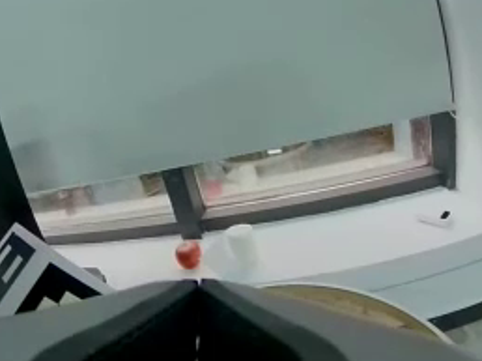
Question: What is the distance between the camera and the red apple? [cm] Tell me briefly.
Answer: Measured from the camera, the red apple is 79.6 cm away.

